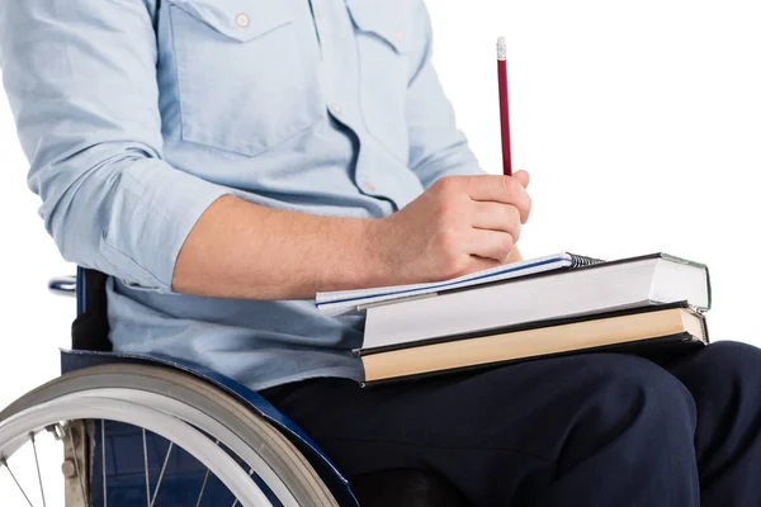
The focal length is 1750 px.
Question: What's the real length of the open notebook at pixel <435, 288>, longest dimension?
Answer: 0.20 metres.

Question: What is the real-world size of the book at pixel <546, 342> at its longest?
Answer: 0.24 metres.

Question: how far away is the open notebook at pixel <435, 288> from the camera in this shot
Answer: 1.25 metres.

